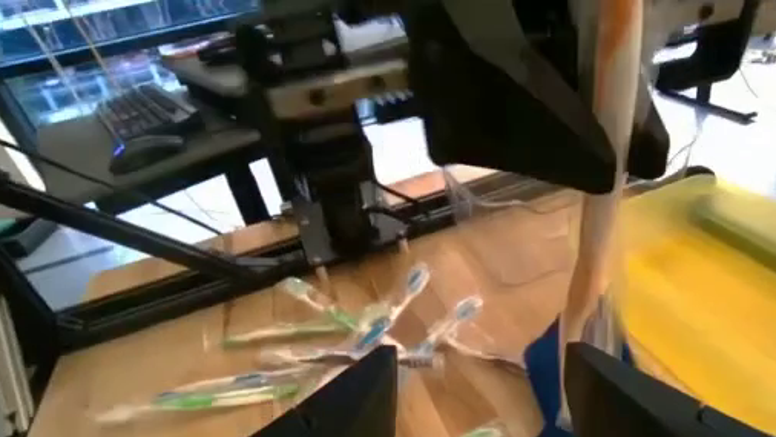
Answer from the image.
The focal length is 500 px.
Along the gripper's pointing direction, the toothbrush near column 485, row 436 lies ahead of the fingertips by 220 mm.
On the wrist cam picture, the toothbrush near column 485, row 436 is away from where the fingers aim, vertically, by 195 mm down.
